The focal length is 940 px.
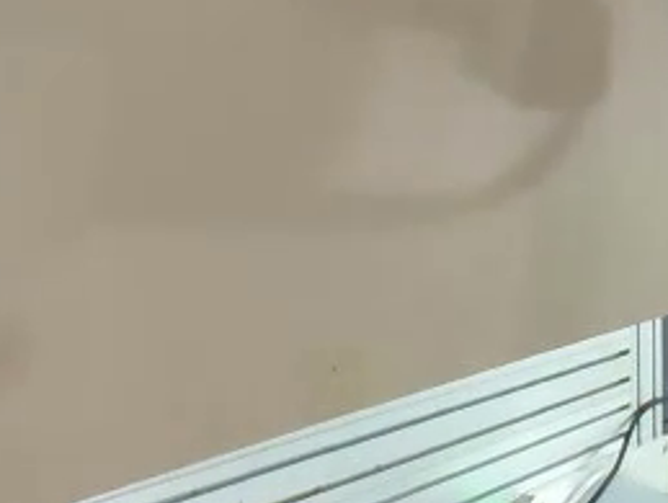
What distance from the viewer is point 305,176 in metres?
0.521

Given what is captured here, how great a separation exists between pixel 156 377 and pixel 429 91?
0.240 m

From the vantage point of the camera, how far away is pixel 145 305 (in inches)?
18.33

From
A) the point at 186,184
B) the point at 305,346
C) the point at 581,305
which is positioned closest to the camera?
the point at 186,184

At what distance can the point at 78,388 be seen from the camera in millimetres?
446

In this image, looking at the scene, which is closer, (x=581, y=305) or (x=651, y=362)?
(x=581, y=305)

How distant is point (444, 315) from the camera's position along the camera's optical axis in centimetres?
59.0

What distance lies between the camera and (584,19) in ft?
2.137

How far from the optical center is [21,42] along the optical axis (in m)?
0.418

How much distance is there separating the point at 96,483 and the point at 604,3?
48.6 centimetres

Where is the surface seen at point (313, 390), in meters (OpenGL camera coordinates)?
(-0.012, -0.079, -0.532)

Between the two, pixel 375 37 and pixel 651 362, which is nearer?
pixel 375 37

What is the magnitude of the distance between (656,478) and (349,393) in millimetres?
568

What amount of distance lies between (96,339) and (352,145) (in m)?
0.184

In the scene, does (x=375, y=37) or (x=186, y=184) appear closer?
(x=186, y=184)

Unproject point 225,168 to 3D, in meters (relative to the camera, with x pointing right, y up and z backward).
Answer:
(-0.057, 0.044, -0.490)

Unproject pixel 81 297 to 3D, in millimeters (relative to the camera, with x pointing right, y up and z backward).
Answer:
(-123, -20, -445)

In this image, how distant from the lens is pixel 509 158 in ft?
2.018

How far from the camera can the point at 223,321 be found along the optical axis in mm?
493

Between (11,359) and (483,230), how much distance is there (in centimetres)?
31.5

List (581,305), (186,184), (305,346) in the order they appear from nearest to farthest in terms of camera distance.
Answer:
(186,184)
(305,346)
(581,305)

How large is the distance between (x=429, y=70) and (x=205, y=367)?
225 mm

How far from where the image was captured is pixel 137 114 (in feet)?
1.499
